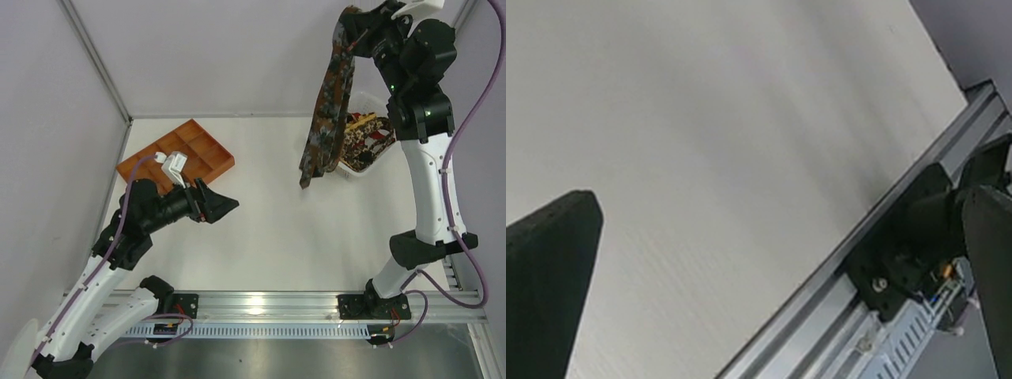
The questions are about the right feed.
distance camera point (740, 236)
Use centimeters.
approx. 53 cm

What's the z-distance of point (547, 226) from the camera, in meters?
approx. 0.12 m

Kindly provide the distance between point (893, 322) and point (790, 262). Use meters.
approx. 0.13 m

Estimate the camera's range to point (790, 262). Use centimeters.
approx. 55 cm

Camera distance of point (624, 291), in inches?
approx. 18 in

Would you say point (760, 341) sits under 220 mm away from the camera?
nope

